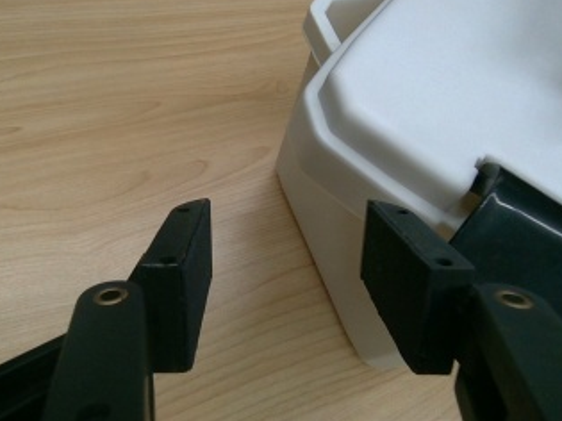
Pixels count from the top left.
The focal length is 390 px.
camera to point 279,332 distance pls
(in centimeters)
23.2 cm
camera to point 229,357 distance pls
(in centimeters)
21.8 cm
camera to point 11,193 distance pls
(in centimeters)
23.0 cm
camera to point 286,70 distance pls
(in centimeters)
34.4 cm
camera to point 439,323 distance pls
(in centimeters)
7.6 cm
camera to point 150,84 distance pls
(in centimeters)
29.9 cm
